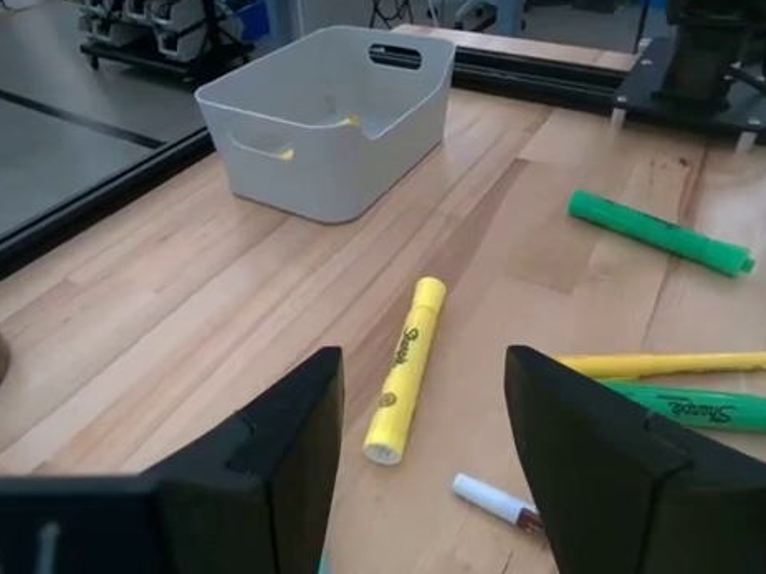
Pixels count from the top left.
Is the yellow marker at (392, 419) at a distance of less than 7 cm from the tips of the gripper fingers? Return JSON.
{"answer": false}

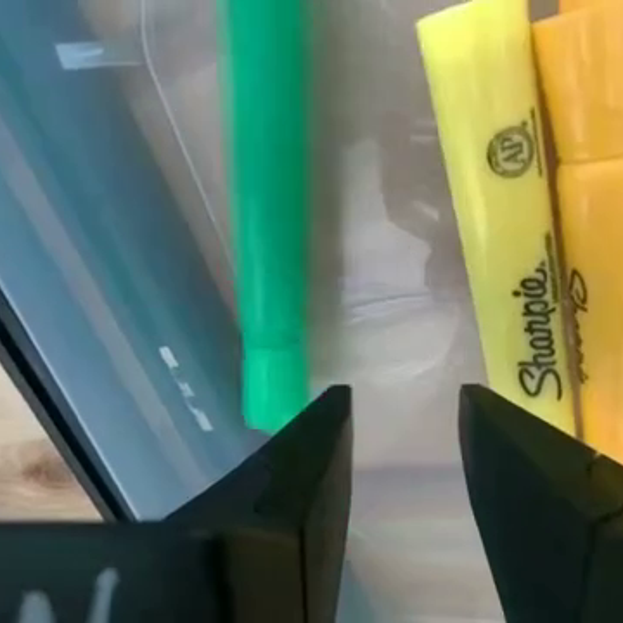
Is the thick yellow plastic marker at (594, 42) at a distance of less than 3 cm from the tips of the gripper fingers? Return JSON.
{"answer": false}

